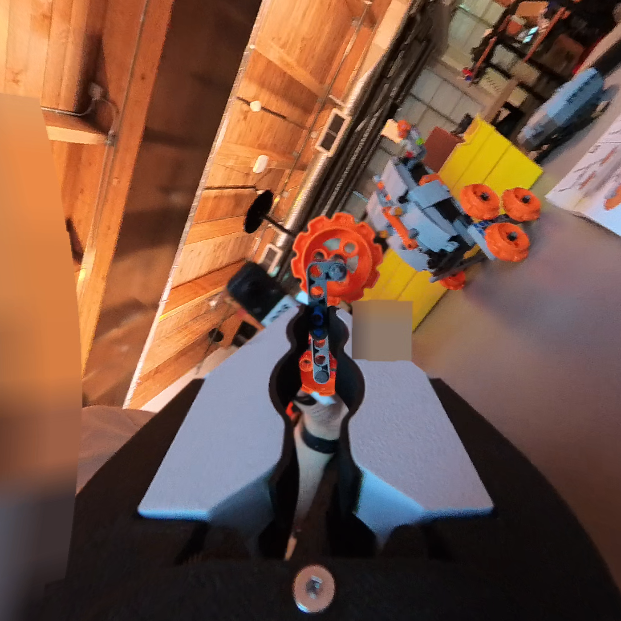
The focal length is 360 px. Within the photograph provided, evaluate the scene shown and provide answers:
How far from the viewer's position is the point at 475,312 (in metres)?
0.336

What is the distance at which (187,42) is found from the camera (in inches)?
109.09

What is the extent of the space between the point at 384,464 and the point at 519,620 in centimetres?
3.1

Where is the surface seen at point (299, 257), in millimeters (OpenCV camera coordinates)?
(-4, -22, 157)

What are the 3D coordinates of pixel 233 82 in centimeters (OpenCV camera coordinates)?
(-54.8, -163.4, 279.1)

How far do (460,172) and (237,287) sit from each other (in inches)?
12.23

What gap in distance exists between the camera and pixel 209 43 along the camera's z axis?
2.737 metres

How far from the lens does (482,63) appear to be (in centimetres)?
492.7

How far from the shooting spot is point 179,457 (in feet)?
0.237

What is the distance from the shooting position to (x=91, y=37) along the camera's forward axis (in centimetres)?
286.8

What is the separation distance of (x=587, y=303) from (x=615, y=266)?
0.022 m

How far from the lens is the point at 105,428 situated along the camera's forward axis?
1.273 feet

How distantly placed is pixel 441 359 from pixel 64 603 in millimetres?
335

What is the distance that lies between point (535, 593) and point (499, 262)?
0.374 meters

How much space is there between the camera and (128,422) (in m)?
0.414

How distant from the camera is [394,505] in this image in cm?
6.2

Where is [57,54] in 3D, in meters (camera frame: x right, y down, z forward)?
(-1.753, -1.753, 2.726)

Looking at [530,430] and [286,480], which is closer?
[286,480]

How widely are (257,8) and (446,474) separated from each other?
325.7 cm
